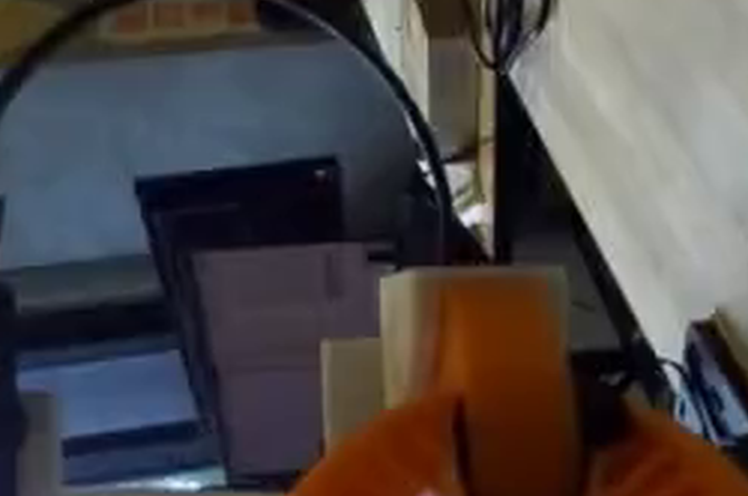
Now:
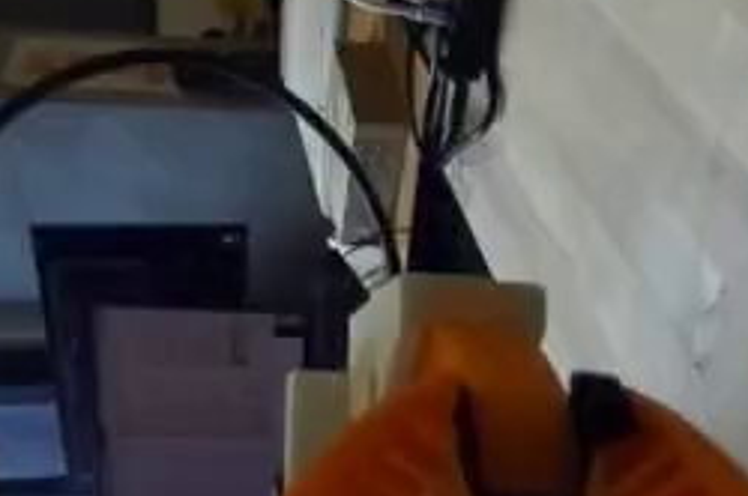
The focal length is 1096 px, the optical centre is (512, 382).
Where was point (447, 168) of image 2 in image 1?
[511, 73]
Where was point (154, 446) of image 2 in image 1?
[265, 380]
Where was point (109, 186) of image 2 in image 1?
[207, 132]
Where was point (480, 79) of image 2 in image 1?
out of view
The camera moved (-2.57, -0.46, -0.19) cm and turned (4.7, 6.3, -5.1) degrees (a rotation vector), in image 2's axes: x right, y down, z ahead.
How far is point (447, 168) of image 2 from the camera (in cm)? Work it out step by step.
Same point in image 1: (511, 73)
Lens distortion: small
Without the rotation = (511, 73) rotated by (-4.7, -6.3, 5.1) degrees = (414, 163)
Parallax in x = 414 - 447 = -33 px
Pixels from centre = 414 - 512 = -98 px
Depth = (focal length * move right - pixels from centre * move ahead) / parallax = (1096 * (-2.57) - (-98) * (-0.19)) / (-33) = (-2816.72 - 18.62) / (-33) = -2835.34 / (-33) = 85.9 cm
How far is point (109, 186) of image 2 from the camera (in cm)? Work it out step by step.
Same point in image 1: (207, 132)
Lens distortion: small
Without the rotation = (207, 132) rotated by (-4.7, -6.3, 5.1) degrees = (99, 186)
Parallax in x = 99 - 109 = -10 px
Pixels from centre = 99 - 512 = -413 px
Depth = (focal length * move right - pixels from centre * move ahead) / parallax = (1096 * (-2.57) - (-413) * (-0.19)) / (-10) = (-2816.72 - 78.47) / (-10) = -2895.19 / (-10) = 289.5 cm
